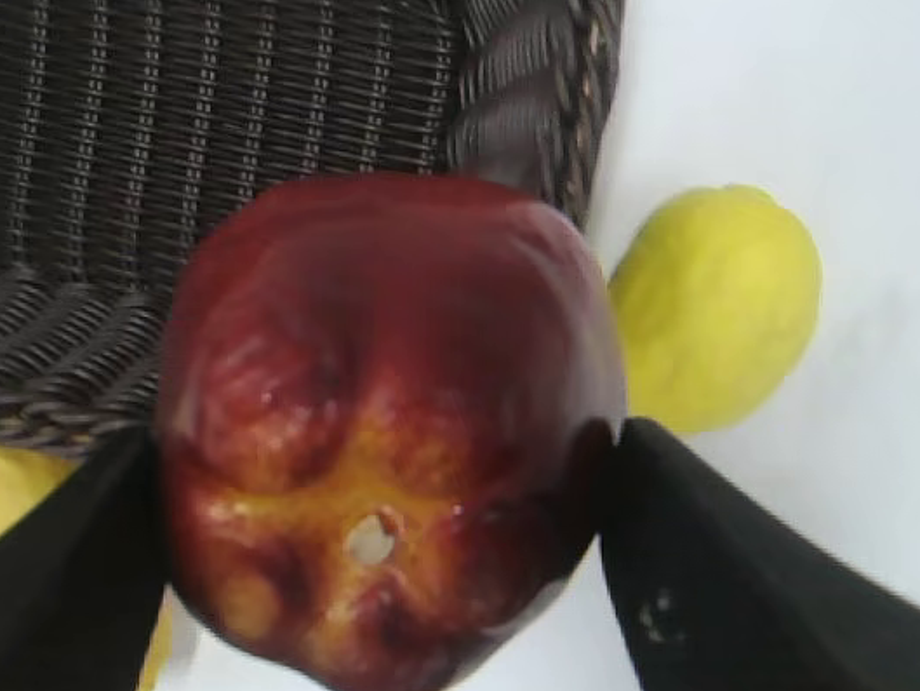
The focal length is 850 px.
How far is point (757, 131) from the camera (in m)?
0.285
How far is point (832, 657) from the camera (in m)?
0.068
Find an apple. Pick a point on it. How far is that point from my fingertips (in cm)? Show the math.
Where the fingertips would meet: pixel (390, 495), depth ≈ 12.1 cm
Apple: pixel (386, 429), depth ≈ 9.0 cm
Ahead = object depth - fingertip depth = 9.0 - 12.1 = -3.1 cm
Right of the fingertips ≈ 0.0 cm
Down from the fingertips ≈ -1.4 cm
Total distance = sqrt(ahead^2 + right^2 + down^2) = sqrt((-3.1)^2 + 0.0^2 + (-1.4)^2) = 3.4 cm
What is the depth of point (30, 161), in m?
0.302
